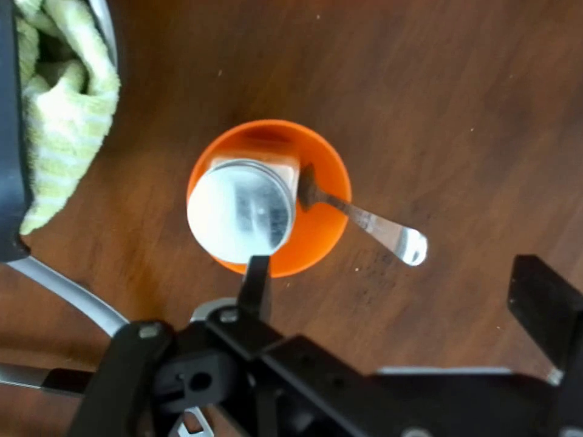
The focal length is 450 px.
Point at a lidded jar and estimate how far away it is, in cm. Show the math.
Location: (242, 210)
Edge pixels: (190, 196), (295, 206)
Span in pixels = √((295 − 190)² + (206 − 196)²) = 105 px
Physical span ≈ 4.6 cm
Depth = focal length × physical span ÷ span in pixels = 450 × 4.6 ÷ 105 = 19.7 cm
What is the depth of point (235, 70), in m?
0.271
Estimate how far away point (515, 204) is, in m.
0.326
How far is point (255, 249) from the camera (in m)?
0.200
